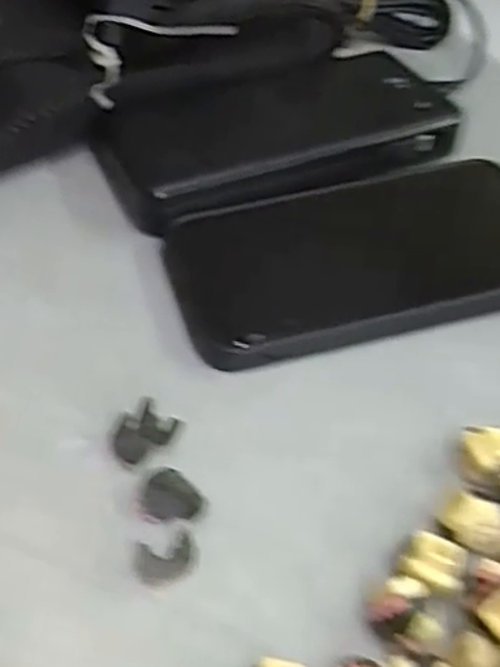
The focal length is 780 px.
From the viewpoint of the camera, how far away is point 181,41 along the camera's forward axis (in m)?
0.356

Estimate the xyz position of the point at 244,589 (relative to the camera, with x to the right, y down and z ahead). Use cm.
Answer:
(-0.2, 6.9, 22.5)

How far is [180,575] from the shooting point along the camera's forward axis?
225 millimetres

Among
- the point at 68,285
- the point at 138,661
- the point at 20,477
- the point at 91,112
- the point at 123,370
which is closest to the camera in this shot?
the point at 138,661

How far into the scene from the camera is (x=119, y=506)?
23.9cm

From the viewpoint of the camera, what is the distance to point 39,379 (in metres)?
0.266

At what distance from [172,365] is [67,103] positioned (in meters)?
0.152

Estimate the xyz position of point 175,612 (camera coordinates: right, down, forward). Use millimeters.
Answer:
(-21, 74, 219)

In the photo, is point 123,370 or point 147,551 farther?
point 123,370

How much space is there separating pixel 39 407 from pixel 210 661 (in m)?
0.097

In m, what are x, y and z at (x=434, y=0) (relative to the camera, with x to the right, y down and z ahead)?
(0.100, -0.181, 0.417)

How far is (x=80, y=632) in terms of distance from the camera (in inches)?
8.42

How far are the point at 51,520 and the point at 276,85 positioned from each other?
223mm

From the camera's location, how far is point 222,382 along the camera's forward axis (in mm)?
270

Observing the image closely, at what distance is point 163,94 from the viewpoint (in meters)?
0.348

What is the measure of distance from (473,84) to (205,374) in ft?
0.720

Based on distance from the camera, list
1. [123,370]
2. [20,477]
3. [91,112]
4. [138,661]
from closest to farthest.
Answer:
1. [138,661]
2. [20,477]
3. [123,370]
4. [91,112]

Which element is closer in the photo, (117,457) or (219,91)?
(117,457)

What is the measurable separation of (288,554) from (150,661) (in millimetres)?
48

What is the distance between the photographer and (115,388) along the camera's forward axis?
10.46 inches

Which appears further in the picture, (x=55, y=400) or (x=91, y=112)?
(x=91, y=112)

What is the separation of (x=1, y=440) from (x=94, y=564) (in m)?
0.054

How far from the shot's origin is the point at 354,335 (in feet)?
0.929
